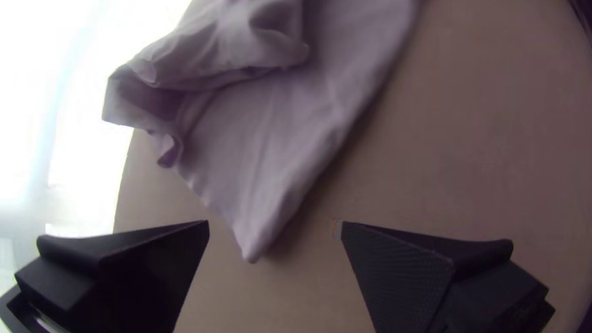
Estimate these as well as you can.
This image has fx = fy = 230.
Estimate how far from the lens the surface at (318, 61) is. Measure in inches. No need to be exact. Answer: 8 inches
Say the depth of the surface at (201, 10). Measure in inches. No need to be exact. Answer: 12 inches
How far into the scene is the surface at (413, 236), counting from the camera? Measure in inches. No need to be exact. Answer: 3 inches
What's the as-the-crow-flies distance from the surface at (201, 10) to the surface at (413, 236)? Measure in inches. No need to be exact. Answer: 17 inches
